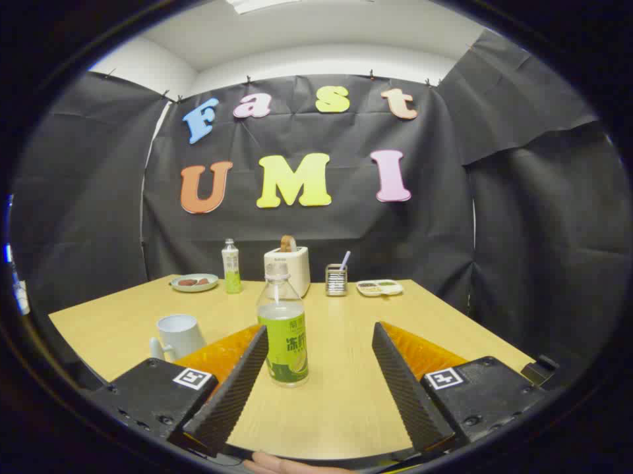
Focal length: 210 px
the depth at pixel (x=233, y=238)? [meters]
0.948 m

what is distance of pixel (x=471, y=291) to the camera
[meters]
0.811 m

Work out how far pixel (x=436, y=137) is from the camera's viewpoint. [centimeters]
84.4 cm

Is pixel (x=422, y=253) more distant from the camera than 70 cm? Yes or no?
yes

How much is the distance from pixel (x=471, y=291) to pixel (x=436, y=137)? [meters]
0.912 m

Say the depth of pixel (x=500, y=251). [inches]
25.4 in

